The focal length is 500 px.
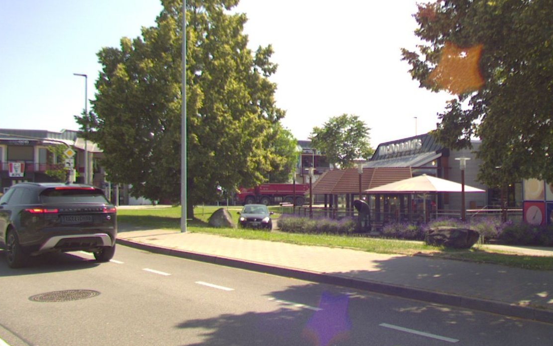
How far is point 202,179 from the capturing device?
2389 cm

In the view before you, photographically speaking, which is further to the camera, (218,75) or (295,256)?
(218,75)

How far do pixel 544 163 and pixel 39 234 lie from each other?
974 cm

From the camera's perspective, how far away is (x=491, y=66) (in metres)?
8.67

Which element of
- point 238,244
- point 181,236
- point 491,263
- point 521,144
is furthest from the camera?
point 181,236

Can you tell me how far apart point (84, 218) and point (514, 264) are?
812cm

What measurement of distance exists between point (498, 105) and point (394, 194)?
1545 centimetres

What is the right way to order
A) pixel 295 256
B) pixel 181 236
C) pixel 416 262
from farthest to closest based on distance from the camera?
pixel 181 236, pixel 295 256, pixel 416 262

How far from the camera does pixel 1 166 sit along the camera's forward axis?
204 ft

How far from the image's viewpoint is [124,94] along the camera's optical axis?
70.1ft

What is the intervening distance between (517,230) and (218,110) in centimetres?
1250

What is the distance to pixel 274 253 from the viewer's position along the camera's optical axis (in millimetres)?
11688

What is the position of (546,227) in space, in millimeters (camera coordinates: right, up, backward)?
(9720, -1917, -16822)

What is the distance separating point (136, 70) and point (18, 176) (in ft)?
142

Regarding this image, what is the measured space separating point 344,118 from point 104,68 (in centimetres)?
2626

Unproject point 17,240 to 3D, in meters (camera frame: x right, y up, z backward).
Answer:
(-4.88, -1.26, -10.09)

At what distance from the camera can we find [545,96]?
847cm

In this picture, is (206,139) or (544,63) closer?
(544,63)

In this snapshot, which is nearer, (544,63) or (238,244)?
(544,63)

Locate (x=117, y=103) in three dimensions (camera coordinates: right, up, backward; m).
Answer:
(-6.49, 2.79, -21.48)

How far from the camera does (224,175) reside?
79.3ft

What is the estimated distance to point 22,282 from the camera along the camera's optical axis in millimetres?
8912

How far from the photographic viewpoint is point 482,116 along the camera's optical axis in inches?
395
